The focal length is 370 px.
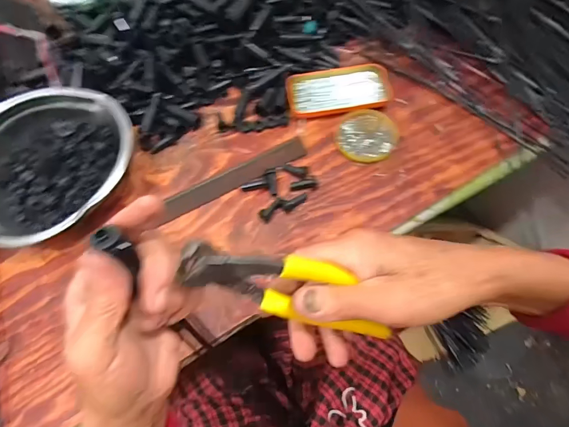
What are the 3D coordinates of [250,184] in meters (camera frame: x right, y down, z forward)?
(-0.046, -0.039, 0.502)

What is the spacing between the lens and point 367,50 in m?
0.59

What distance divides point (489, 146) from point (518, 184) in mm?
636

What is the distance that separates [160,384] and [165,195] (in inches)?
12.10

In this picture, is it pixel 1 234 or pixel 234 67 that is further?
pixel 234 67

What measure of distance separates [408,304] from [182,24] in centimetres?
57.2

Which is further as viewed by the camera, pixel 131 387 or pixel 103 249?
pixel 131 387

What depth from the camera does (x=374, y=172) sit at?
0.50 metres

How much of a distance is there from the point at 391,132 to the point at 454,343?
0.83 metres

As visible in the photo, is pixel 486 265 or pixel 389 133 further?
pixel 389 133

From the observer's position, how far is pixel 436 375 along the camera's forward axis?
1.05 meters

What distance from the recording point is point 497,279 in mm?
213

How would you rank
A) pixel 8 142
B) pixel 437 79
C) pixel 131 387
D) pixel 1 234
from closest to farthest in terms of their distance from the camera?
pixel 131 387, pixel 1 234, pixel 8 142, pixel 437 79

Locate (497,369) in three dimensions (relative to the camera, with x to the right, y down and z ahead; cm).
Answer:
(62.5, 45.6, 105.5)

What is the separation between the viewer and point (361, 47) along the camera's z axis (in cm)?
59.8

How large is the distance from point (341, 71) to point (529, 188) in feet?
2.42

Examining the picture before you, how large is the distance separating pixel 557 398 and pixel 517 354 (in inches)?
5.89

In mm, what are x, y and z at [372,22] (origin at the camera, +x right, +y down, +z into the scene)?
(144, -311, 594)

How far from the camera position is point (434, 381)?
3.433 ft

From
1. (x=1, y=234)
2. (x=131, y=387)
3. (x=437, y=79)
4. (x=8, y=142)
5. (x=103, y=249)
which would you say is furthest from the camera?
(x=437, y=79)

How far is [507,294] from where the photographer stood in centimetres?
21.5

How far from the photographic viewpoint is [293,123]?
1.779ft

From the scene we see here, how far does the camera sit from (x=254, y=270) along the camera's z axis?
8.78 inches
